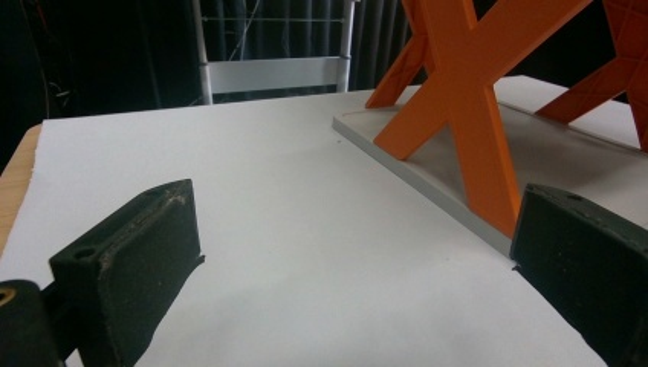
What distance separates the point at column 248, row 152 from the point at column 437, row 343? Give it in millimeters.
212 mm
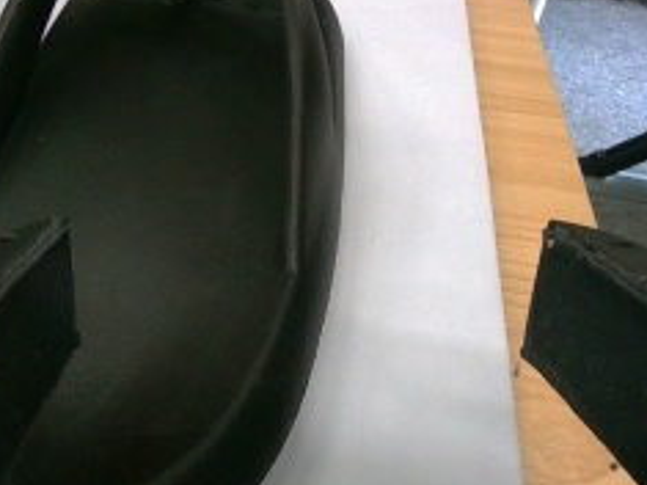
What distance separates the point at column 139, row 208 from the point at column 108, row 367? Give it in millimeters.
50 mm
